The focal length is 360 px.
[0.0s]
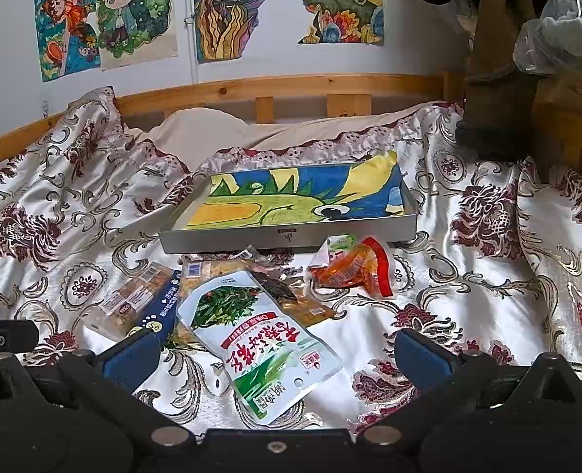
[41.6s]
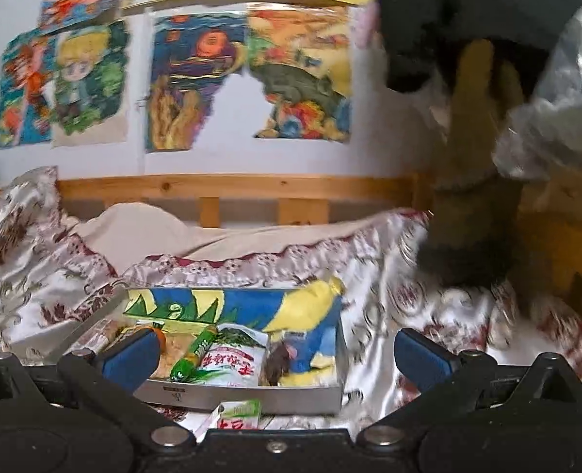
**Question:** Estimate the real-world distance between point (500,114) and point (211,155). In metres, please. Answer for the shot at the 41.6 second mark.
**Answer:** 0.689 meters

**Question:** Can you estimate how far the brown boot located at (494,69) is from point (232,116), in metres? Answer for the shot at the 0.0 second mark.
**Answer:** 0.649 meters

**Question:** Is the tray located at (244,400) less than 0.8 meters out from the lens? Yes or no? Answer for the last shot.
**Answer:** yes

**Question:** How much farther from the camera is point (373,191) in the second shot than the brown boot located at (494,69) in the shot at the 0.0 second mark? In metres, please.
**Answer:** 0.374 meters

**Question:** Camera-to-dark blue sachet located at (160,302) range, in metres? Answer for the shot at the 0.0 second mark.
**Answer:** 0.384 meters

